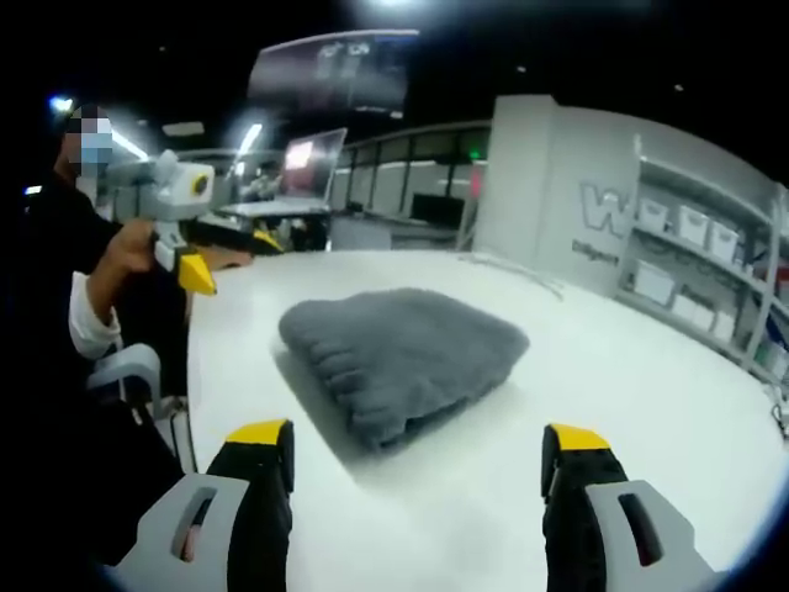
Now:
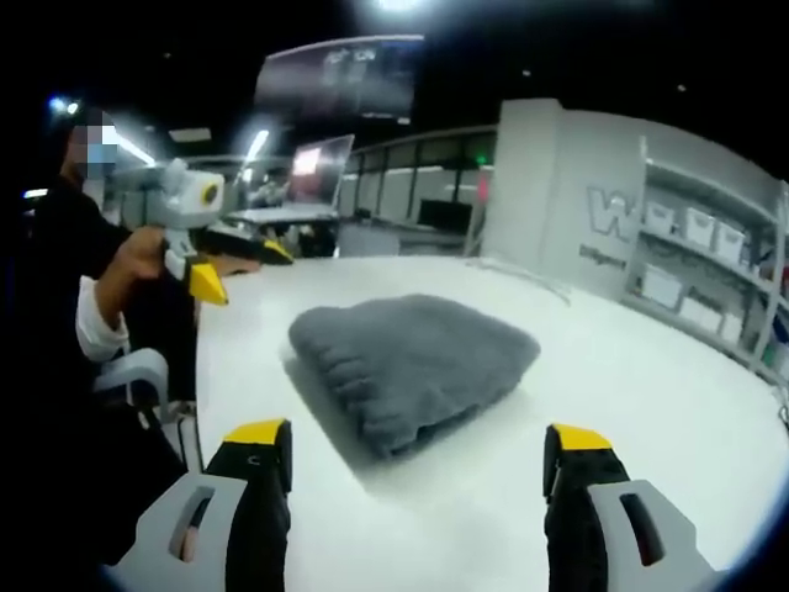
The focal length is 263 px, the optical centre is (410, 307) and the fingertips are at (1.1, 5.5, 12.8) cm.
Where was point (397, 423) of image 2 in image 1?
[385, 415]
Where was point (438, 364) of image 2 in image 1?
[428, 357]
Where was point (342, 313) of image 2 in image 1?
[332, 306]
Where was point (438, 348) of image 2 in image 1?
[428, 341]
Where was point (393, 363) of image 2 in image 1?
[384, 355]
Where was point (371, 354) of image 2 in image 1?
[362, 347]
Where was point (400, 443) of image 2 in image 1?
[389, 435]
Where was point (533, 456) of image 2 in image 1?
[525, 450]
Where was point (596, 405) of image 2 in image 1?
[587, 399]
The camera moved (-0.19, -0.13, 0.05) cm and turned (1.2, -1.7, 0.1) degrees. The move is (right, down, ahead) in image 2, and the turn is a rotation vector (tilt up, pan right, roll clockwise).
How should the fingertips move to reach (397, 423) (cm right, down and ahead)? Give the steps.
Match in image 1: (385, 415)
Lens distortion: small
Without the rotation = (385, 415) rotated by (-1.2, 1.7, -0.1) degrees = (393, 421)
Disparity in x = 393 - 397 = -4 px, too small to triangulate
Depth by eye ≈ 13.9 cm
Right of the camera ≈ -0.7 cm
Down from the camera ≈ 6.6 cm
Offset = (right, down, depth) - fingertips = (-0.7, 6.6, 13.9) - (1.1, 5.5, 12.8) = (-1.8, 1.1, 1.1) cm
Between the fingers? maybe
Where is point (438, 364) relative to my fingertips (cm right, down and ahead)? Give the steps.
Match in image 1: (428, 357)
Lens distortion: small
Without the rotation = (428, 357) rotated by (-1.2, 1.7, -0.1) degrees = (436, 363)
Disparity in x = 436 - 438 = -2 px, too small to triangulate
Depth by eye ≈ 18.3 cm
Right of the camera = (x - centre x) * depth / focal length = (438 - 410) * 18.3 / 263 = 1.9 cm
Down from the camera = (y - centre y) * depth / focal length = (364 - 307) * 18.3 / 263 = 4.0 cm
Offset = (right, down, depth) - fingertips = (1.9, 4.0, 18.3) - (1.1, 5.5, 12.8) = (0.8, -1.5, 5.5) cm
Between the fingers? no
